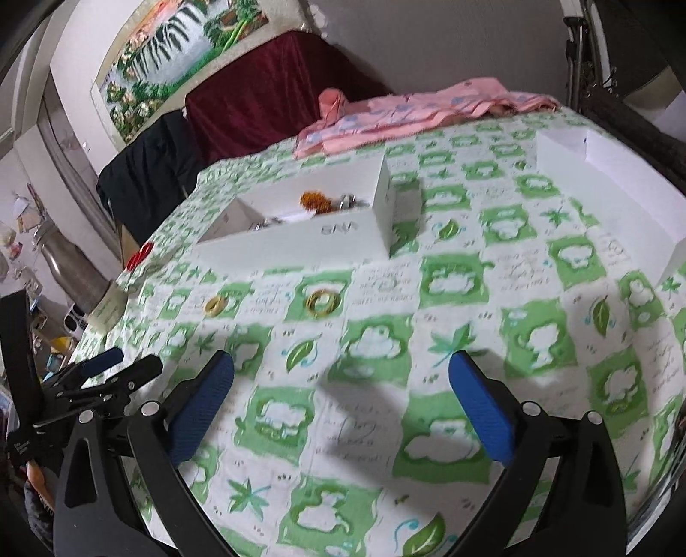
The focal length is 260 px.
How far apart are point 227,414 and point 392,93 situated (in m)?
0.837

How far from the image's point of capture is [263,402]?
14.2cm

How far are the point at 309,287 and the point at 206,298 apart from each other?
12.2 cm

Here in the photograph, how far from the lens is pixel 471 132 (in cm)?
30.7

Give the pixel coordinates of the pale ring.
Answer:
(215,305)

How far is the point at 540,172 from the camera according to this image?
19.6 cm

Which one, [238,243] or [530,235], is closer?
[530,235]

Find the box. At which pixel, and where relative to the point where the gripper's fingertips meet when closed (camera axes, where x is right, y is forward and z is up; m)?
(309, 232), offset (-0.024, 0.060, 0.072)

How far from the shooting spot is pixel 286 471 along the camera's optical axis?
0.109 meters

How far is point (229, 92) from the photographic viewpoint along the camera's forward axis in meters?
0.527

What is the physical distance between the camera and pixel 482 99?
332 mm

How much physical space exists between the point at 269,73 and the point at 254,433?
698mm

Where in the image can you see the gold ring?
(323, 302)

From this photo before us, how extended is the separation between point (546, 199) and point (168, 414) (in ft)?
0.918

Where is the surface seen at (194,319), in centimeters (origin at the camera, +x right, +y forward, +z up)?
(-14.2, 22.7, -3.7)

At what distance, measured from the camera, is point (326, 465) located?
0.106 meters

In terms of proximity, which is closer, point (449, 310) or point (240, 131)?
point (449, 310)

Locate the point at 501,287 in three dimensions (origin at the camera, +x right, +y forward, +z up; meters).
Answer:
(0.097, 0.138, -0.004)

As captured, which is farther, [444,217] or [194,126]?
[194,126]

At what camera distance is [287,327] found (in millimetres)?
180
